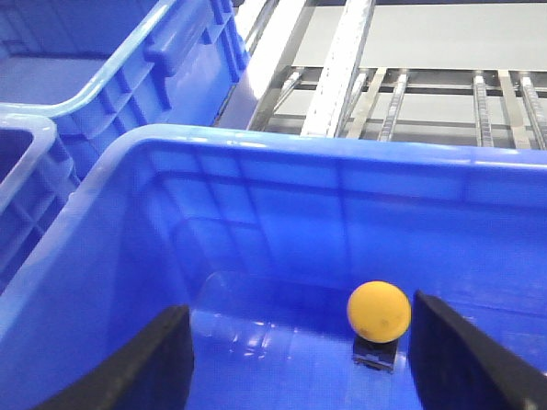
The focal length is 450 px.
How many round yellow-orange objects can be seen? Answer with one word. One
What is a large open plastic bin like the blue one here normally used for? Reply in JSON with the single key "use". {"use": "storing and carrying items"}
What's the approach distance from the fingertips to the yellow button @ (379,312) in metres? Reply in plain English. About 0.136 m, forward only.
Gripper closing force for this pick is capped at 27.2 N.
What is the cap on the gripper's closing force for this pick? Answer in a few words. 27.2 N
does the tool need to go right to center on the yellow button @ (379,312)
Yes or no? yes
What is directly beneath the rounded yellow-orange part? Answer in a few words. A small black base
